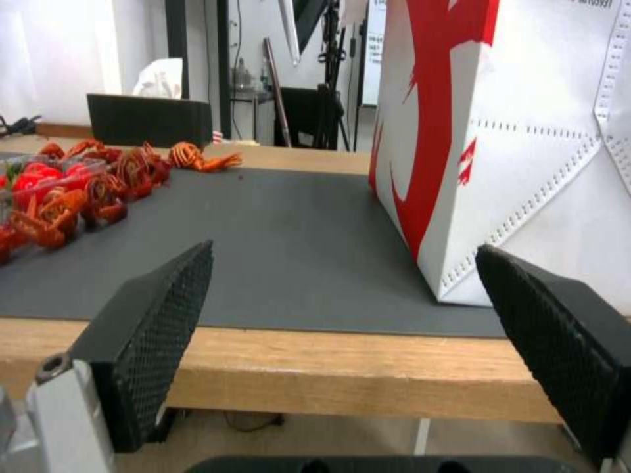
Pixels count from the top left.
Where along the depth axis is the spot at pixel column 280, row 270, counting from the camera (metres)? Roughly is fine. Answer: 0.26
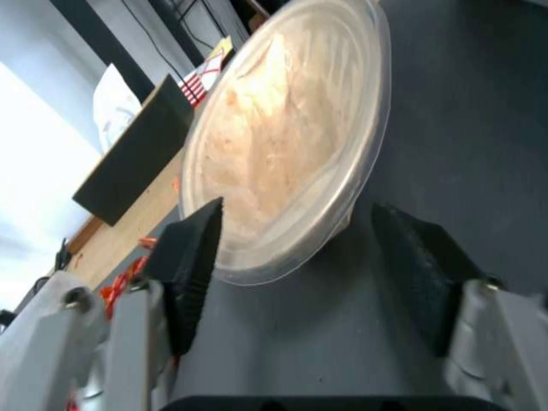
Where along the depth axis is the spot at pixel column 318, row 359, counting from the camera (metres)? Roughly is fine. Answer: 0.15
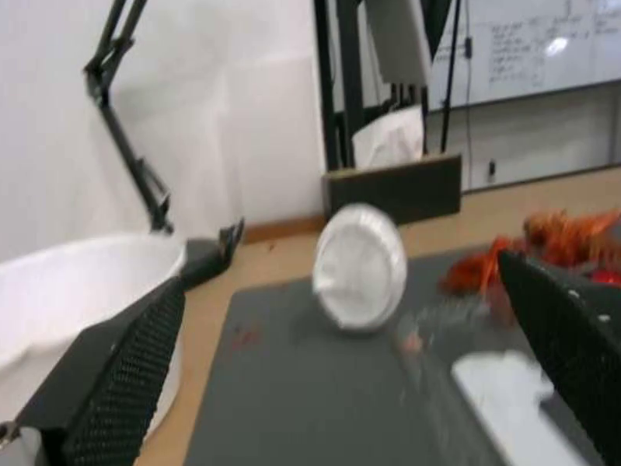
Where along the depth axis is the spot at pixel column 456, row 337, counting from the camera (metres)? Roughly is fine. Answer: 0.33
